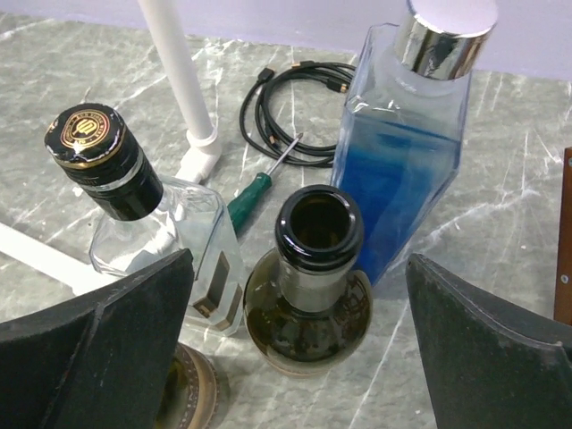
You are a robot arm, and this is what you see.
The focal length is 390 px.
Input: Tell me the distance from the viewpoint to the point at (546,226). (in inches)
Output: I'd say 17.0 in.
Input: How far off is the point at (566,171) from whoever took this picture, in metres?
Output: Looks like 0.296 m.
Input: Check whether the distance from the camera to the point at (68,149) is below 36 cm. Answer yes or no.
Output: yes
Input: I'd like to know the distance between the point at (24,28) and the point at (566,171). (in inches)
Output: ~27.5 in
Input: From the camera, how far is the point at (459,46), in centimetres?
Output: 13.6 cm, roughly.
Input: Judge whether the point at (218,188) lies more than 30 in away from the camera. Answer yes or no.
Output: no
